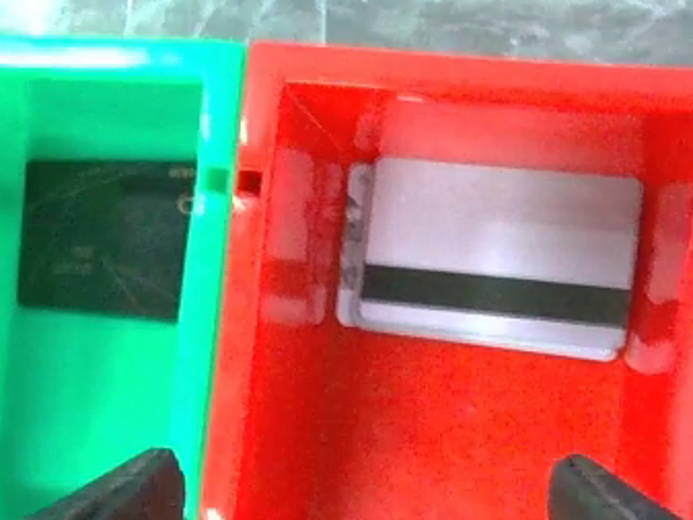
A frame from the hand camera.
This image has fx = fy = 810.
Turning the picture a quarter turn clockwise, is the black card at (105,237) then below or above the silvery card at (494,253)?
above
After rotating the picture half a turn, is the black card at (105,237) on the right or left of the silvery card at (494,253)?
right
